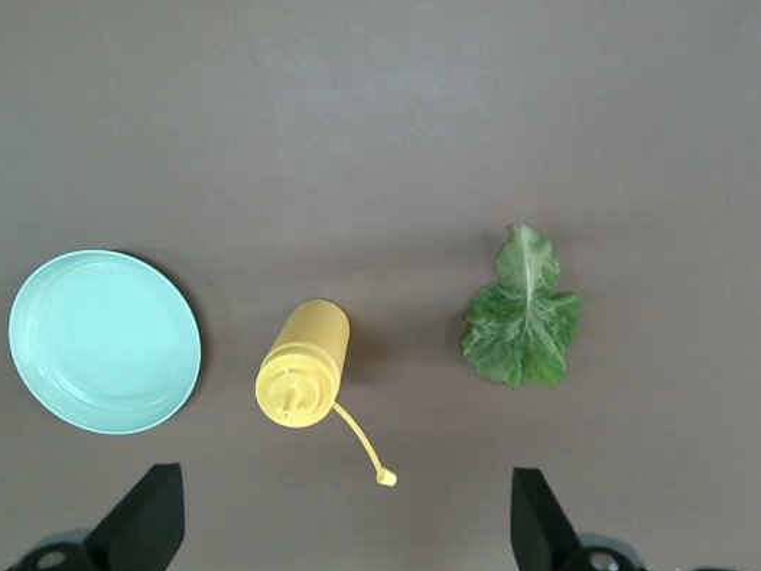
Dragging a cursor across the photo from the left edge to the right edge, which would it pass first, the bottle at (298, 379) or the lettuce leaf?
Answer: the bottle
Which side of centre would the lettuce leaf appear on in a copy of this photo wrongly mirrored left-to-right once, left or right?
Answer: left
